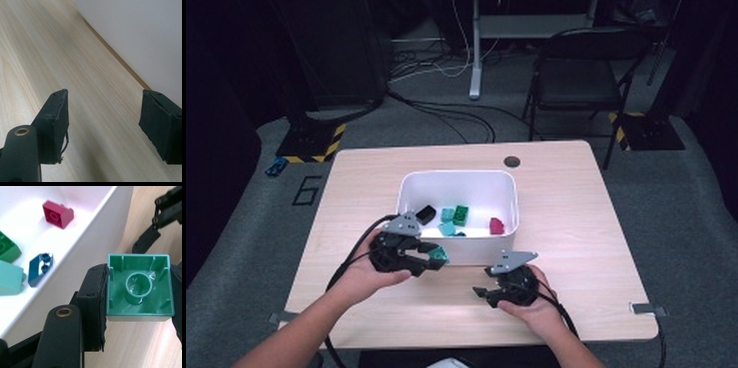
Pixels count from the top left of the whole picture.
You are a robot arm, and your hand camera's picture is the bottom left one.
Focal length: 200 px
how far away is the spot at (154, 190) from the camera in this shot around 348mm
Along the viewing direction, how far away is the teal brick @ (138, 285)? around 111mm
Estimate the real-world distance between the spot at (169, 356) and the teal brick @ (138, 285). around 157mm
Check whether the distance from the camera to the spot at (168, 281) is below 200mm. yes
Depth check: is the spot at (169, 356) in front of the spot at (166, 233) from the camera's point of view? yes
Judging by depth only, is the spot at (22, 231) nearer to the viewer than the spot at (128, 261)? no
